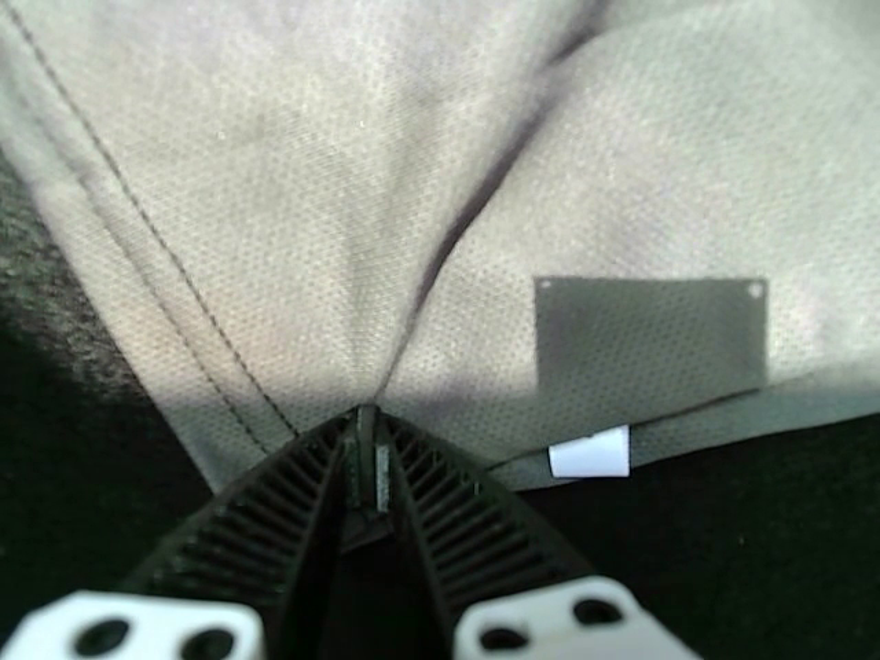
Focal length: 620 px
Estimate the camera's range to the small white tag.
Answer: 12.9 cm
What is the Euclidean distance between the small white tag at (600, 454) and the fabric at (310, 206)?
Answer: 7.7 cm
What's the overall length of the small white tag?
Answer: 1.6 cm
